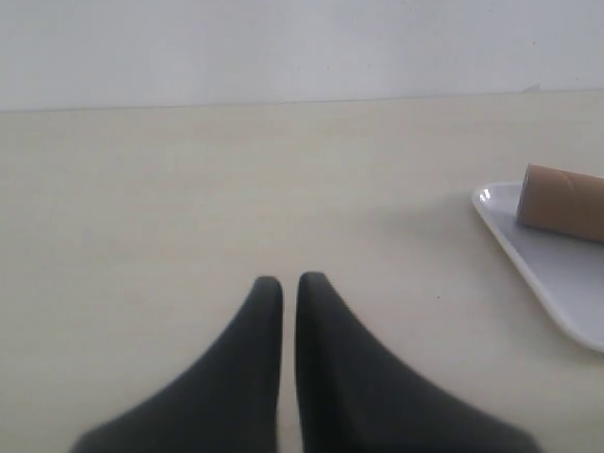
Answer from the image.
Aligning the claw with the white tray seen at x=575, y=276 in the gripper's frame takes 21 cm to the right and 12 cm down.
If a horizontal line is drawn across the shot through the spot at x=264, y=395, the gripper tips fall above it.
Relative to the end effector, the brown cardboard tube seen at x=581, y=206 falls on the right.
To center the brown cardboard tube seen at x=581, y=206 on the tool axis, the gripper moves 22 cm to the right and 7 cm down.
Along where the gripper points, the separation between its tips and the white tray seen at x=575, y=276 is 24 cm.
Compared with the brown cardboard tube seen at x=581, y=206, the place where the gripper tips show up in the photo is lower.
